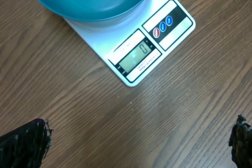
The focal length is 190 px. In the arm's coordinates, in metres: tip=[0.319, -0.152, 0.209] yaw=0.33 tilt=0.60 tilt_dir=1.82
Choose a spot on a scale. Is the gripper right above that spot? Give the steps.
Scale: at (155, 44)
Going straight down, the gripper lands at: (133, 101)
Offset right in the image ≈ 0.033 m
Offset up in the image ≈ 0.090 m
Image right, in the arm's axes = (cos(yaw), sin(yaw)) = (cos(0.33), sin(0.33)) = (0.946, 0.324)
Image up, in the arm's axes = (-sin(yaw), cos(yaw)) = (-0.324, 0.946)
Move = offset right × image right + offset up × image up = 0.033 × (0.946, 0.324) + 0.090 × (-0.324, 0.946) = (0.002, 0.096) m
Target = tip + move = (0.319, -0.152) + (0.002, 0.096) = (0.321, -0.056) m
Length of the move = √(0.002² + 0.096²) = 0.096 m
Lined up (within 0.02 m)? 0.096 ≥ 0.02, so no
